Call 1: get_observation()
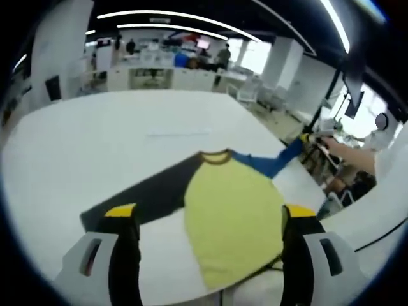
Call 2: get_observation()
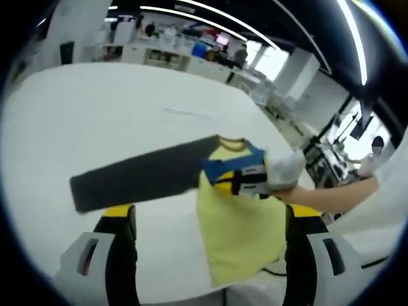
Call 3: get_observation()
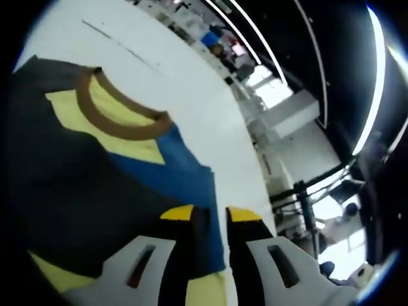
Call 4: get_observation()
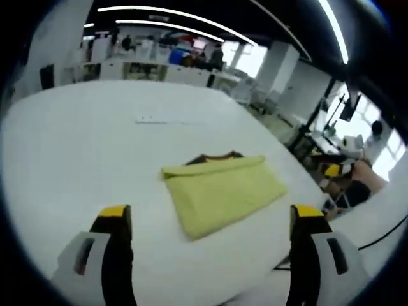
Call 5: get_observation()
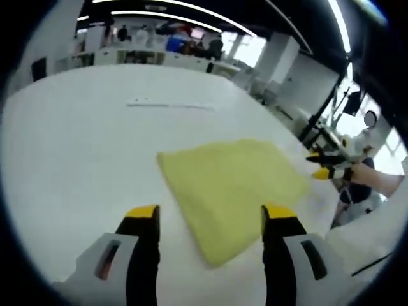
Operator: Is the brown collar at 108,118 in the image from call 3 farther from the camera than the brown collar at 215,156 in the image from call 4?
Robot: nope
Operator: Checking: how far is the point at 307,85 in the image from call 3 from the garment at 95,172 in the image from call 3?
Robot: ~5.24 metres
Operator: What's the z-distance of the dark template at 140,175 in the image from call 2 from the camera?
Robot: ~0.27 metres
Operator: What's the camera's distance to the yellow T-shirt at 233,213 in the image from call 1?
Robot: ~0.35 metres
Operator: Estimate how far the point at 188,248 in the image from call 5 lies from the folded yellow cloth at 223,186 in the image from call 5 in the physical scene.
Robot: ~0.13 metres
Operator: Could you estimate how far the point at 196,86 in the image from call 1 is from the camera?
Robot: ~2.29 metres
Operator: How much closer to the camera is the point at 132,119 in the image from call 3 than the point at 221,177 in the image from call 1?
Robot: 0.31 metres
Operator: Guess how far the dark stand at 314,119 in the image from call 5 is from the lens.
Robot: ~0.66 metres
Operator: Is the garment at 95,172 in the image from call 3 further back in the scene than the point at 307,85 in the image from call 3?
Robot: nope
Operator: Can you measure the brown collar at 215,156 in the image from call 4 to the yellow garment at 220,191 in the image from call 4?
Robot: ~0.13 metres
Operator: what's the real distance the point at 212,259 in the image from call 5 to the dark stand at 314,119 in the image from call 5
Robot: ~0.90 metres
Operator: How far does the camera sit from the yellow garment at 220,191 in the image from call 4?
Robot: ~0.33 metres
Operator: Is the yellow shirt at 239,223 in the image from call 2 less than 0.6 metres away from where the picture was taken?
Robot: yep
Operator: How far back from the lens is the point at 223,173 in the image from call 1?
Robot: ~0.47 metres
